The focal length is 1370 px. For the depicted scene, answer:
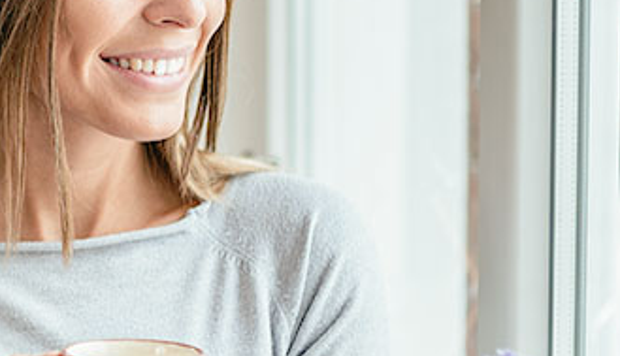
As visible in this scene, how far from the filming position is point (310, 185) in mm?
1173

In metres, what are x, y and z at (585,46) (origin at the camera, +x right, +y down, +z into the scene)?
(0.20, -0.10, 1.02)

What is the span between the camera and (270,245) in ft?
3.72

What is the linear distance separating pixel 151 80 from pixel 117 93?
0.09 feet

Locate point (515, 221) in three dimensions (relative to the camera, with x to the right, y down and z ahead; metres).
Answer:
(0.15, 0.03, 1.02)

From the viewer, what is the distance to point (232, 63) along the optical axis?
1.92 m

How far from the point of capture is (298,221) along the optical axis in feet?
3.74

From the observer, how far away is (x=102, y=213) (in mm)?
1157

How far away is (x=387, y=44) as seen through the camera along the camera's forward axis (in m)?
1.70

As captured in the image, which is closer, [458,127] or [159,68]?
[159,68]

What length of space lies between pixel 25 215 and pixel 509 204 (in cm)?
41

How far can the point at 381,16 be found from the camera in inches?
67.3

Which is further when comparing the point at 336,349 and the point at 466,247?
the point at 466,247

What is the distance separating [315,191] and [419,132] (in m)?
0.48

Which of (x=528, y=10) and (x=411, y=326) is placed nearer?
(x=528, y=10)

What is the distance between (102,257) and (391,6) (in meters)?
0.69

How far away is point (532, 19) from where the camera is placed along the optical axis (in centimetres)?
100

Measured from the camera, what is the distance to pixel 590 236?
1.02 meters

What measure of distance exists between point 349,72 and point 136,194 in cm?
63

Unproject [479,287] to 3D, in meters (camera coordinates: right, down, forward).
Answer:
(0.13, 0.08, 1.05)

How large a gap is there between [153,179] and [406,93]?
549mm
